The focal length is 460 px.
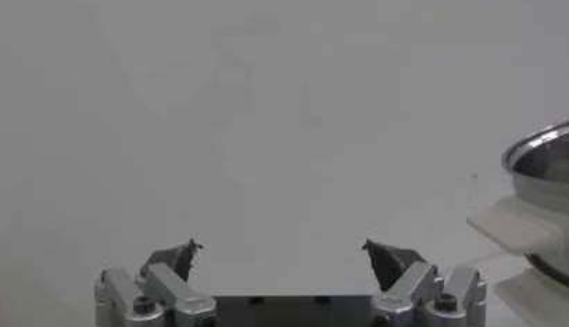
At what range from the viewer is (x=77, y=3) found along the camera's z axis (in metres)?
0.584

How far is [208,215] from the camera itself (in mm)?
660

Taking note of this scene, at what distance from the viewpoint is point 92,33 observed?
594 mm

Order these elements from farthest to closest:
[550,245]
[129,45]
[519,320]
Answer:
[129,45] → [519,320] → [550,245]

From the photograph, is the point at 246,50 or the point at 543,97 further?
the point at 543,97

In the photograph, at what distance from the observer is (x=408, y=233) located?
0.706m

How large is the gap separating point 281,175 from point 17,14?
1.377 feet

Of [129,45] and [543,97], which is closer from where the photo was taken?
[129,45]

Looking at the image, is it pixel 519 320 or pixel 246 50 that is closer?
pixel 519 320

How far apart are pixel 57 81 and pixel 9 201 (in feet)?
0.606

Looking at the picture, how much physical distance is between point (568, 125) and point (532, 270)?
164 mm

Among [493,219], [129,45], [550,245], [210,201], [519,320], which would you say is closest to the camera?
[550,245]

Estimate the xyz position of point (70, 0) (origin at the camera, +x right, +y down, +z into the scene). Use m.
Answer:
(-0.287, -0.217, 0.582)

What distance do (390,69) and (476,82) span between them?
0.132 metres

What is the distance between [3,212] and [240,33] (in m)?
0.418

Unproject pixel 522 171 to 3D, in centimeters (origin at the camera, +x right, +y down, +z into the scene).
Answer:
(20.3, 0.6, 40.2)

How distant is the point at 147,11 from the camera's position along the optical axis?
0.600 meters

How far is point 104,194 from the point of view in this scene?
0.635 m

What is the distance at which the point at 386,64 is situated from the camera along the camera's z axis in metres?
0.659

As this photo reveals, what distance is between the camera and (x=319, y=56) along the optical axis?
643mm

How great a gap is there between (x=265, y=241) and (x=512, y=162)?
0.376 metres

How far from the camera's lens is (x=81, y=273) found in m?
0.650

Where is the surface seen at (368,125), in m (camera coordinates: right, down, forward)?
(0.120, -0.056, 0.671)
